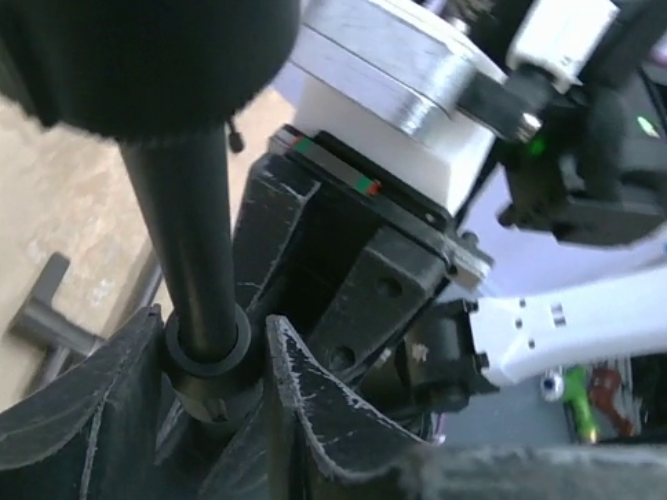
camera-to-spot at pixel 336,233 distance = 19.4 cm.
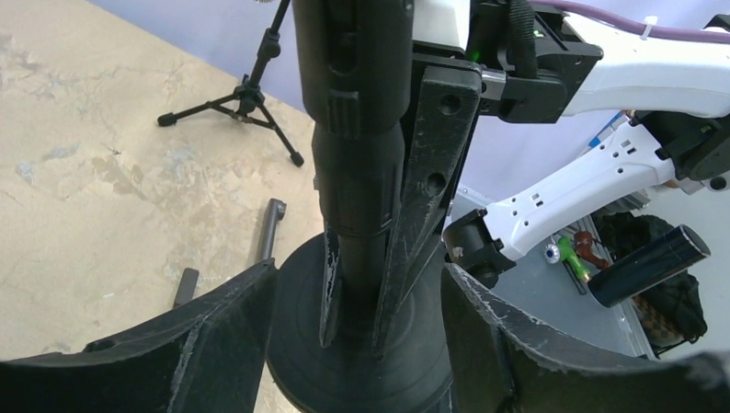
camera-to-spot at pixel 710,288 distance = 149.7 cm.
